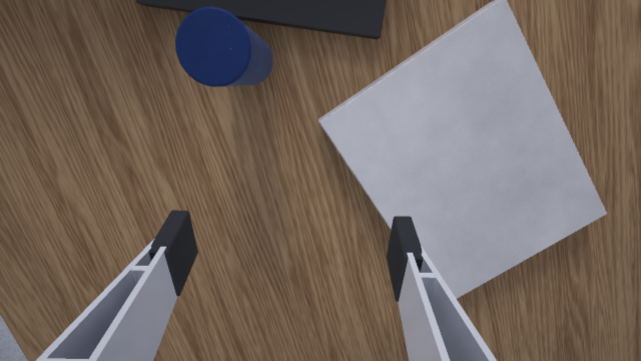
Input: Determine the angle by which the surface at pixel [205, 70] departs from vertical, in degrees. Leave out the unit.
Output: 90
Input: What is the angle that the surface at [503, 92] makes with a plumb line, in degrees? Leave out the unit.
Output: 90
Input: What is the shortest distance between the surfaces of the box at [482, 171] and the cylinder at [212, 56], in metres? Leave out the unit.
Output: 0.044
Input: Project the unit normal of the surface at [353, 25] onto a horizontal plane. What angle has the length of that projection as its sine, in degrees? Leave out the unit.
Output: 0
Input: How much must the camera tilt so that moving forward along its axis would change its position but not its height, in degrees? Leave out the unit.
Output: 74
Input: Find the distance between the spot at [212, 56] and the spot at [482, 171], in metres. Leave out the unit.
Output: 0.184
